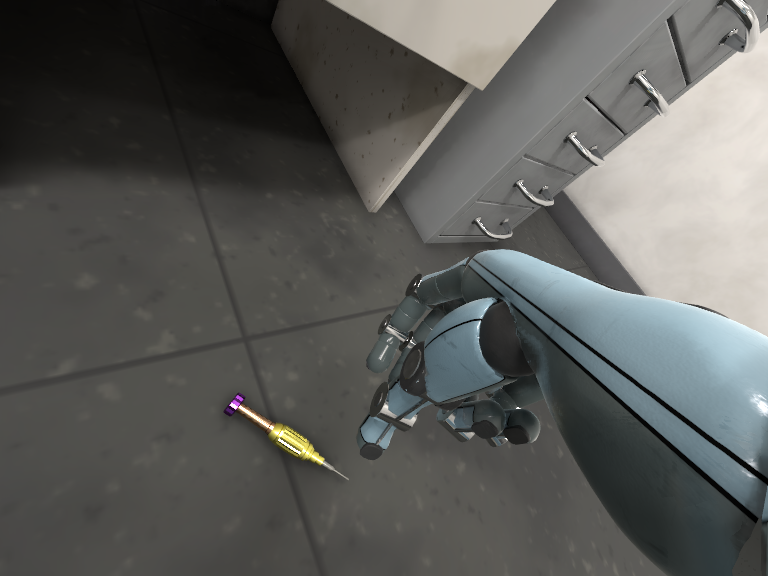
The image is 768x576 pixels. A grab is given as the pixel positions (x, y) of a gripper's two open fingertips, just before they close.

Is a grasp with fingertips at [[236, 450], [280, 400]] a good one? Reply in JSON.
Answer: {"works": true}

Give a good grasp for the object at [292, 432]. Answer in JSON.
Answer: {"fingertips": [[276, 464], [299, 423]]}

